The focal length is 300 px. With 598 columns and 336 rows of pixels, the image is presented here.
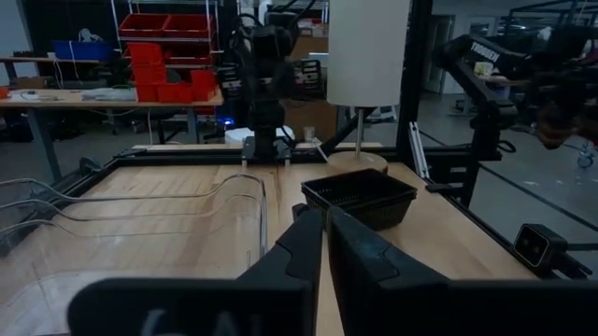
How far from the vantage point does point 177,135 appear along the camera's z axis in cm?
308.1

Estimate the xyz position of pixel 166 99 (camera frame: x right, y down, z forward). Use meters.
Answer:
(-0.931, -0.497, 2.082)

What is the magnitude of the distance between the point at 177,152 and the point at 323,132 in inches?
66.36

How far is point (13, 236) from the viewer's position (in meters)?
0.455

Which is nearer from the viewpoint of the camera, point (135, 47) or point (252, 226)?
point (252, 226)

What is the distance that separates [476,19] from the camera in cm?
426.1

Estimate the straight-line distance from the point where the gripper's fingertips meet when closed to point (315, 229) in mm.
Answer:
26

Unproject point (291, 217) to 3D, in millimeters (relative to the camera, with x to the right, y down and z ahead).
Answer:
(-18, 82, 529)

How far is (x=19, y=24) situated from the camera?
3.381m

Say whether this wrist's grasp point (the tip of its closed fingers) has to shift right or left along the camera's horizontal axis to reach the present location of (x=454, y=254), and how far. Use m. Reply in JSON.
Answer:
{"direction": "right", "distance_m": 0.216}

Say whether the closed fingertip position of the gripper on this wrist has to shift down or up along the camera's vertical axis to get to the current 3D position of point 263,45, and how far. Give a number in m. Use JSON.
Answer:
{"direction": "up", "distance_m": 0.246}

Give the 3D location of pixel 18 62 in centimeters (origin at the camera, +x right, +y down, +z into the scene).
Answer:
(-297.6, -114.8, 315.0)

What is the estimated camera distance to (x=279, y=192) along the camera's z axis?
62.7cm

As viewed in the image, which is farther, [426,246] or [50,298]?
[426,246]

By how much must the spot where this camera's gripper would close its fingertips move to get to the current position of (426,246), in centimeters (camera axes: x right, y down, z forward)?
(18.1, 9.7, 35.0)

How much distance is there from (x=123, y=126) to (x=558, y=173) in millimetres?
4816

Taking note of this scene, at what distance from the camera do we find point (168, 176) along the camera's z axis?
69.2cm

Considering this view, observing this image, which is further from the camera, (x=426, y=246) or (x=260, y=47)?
(x=260, y=47)

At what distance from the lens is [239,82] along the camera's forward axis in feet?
1.847

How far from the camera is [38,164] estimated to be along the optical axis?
2.694 m

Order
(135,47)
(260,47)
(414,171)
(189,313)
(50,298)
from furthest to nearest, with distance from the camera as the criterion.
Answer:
1. (135,47)
2. (414,171)
3. (260,47)
4. (50,298)
5. (189,313)

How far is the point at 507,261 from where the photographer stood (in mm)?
429

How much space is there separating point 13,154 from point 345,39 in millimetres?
3739

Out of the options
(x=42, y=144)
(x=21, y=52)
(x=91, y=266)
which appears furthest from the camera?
(x=21, y=52)

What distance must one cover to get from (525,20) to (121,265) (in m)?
5.164

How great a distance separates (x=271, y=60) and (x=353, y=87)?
0.586ft

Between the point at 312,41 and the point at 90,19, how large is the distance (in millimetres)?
2896
